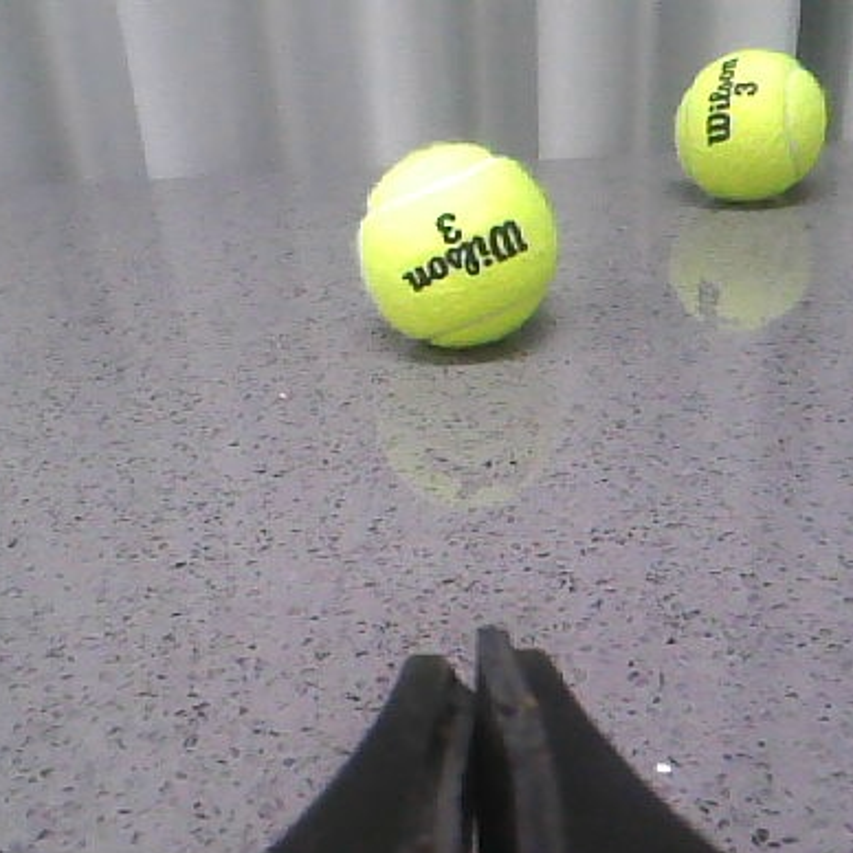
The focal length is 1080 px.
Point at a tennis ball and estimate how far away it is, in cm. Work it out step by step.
Pixel: (456, 242)
Edges: (458, 143), (458, 346)
Size in the image = 346 − 143 = 203 px
Actual size ≈ 6.6 cm
Depth = focal length × actual size / size in the image = 1080 × 6.6 / 203 = 35.1 cm
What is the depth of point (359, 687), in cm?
22.1
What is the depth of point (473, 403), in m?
0.34
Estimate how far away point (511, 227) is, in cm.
34.6
